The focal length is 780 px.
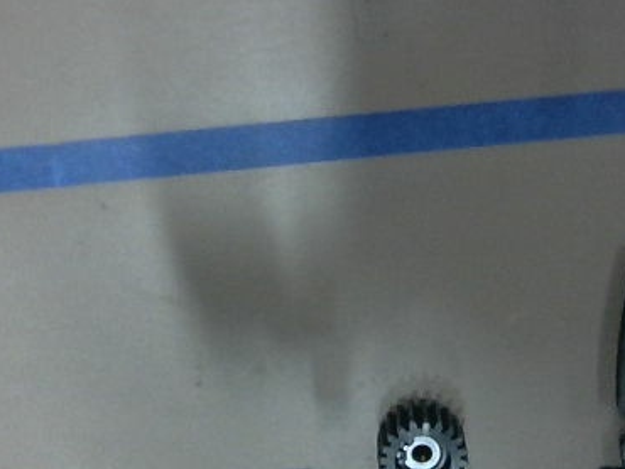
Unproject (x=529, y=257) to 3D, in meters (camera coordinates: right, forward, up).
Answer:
(0.052, 0.183, -0.005)

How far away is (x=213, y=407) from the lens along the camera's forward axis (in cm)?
19.9

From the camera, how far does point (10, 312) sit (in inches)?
7.68

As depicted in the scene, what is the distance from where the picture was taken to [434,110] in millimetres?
175

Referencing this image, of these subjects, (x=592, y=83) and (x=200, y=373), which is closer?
(x=592, y=83)

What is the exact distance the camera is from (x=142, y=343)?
19.5 cm

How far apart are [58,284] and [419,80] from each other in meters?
0.10

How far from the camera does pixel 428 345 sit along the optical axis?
191mm

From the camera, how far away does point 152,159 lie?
0.599 ft

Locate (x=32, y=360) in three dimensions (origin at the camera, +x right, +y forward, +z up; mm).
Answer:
(-67, 198, -30)

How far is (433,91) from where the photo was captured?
0.17 metres

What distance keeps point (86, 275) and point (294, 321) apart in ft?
0.16

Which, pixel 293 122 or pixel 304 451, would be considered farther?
pixel 304 451

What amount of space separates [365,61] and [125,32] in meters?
0.05

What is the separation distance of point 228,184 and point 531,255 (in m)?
0.07

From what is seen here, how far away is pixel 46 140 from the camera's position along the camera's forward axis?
18.3 cm

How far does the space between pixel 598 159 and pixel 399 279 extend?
55 mm

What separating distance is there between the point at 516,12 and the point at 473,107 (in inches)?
0.89

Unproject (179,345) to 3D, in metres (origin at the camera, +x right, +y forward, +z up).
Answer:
(-0.032, 0.195, -0.027)

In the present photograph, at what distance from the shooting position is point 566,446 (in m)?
0.20
